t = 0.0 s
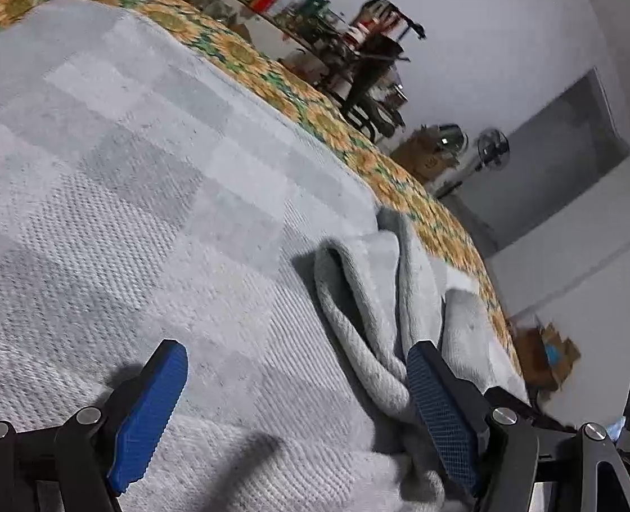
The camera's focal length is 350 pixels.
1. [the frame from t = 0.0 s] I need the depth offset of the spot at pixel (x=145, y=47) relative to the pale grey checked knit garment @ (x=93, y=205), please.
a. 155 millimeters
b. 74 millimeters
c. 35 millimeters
b
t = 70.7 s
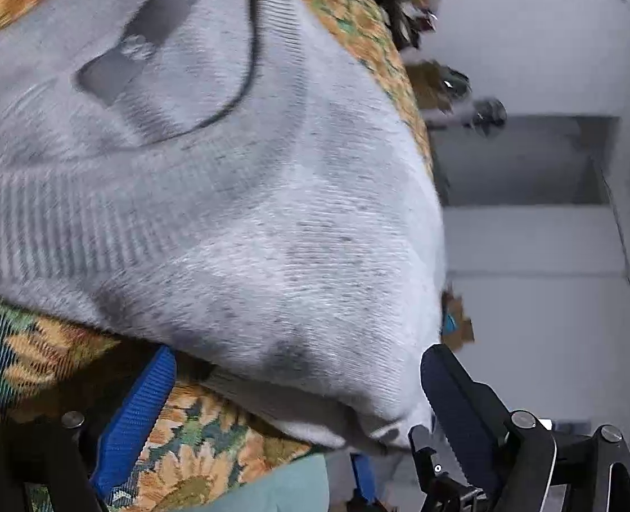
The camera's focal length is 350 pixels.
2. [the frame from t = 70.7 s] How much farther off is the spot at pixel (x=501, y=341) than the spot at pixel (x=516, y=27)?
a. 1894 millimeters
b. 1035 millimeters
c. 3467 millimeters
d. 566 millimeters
b
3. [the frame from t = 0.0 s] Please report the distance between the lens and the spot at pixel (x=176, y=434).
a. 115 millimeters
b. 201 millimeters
a
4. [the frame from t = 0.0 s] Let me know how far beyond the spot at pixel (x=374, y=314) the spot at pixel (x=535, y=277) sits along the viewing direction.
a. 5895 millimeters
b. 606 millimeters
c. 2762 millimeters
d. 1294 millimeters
c
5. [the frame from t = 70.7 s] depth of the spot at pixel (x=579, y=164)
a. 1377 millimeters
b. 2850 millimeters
b
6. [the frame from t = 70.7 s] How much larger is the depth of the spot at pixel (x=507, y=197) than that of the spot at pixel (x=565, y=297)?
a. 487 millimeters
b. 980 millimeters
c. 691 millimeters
b
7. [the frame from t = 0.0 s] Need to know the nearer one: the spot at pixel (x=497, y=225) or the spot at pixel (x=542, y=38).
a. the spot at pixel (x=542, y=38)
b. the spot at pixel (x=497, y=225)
a
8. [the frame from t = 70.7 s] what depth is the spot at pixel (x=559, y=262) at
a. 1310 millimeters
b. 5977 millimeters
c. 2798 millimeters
c
